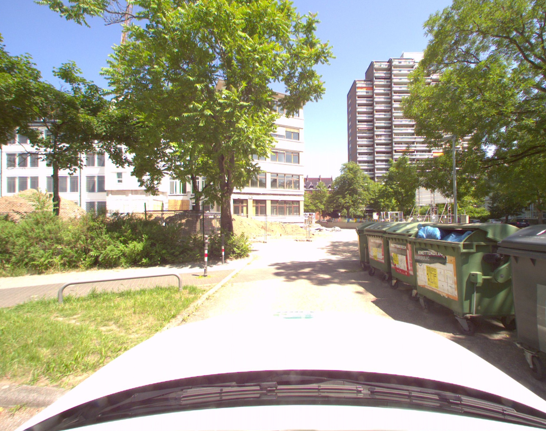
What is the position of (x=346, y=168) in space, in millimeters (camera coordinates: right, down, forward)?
(14612, -9183, 49063)

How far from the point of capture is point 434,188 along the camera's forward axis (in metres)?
14.3

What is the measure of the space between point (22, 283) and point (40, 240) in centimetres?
289

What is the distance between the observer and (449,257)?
3.29 m

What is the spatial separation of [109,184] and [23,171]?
17802mm

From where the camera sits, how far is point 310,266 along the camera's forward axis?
7824mm

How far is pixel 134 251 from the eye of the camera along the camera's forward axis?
8733mm

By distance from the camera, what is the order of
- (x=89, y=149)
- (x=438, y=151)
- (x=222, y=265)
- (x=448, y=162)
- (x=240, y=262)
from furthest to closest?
(x=438, y=151), (x=448, y=162), (x=89, y=149), (x=240, y=262), (x=222, y=265)

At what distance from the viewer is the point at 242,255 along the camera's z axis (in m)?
10.1

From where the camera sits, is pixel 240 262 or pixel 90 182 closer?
pixel 240 262

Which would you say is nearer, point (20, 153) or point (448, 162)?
point (20, 153)

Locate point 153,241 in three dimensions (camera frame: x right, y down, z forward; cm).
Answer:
(-427, 95, 953)

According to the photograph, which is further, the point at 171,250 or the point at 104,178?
the point at 104,178

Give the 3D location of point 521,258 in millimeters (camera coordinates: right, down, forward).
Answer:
(2411, 414, 2309)

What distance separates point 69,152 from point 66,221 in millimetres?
2542

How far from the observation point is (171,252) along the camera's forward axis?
918 cm

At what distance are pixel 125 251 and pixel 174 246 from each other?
4.90 feet

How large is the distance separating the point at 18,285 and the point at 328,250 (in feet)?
35.3

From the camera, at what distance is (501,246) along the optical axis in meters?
2.48

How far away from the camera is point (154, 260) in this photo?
29.0ft

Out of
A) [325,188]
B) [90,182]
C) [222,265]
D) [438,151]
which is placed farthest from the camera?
[325,188]

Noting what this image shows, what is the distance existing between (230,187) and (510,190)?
19202 mm

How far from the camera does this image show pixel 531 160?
42.6 ft
